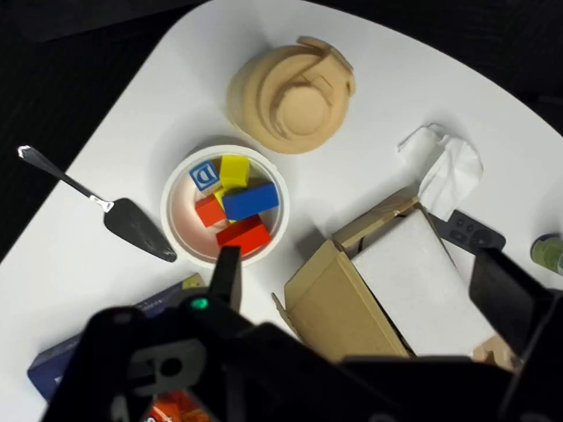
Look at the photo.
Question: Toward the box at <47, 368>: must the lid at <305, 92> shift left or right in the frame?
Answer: Left.

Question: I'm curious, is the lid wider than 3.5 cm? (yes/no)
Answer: Yes.

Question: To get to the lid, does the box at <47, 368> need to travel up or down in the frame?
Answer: Up.

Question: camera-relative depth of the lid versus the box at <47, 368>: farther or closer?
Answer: Closer.

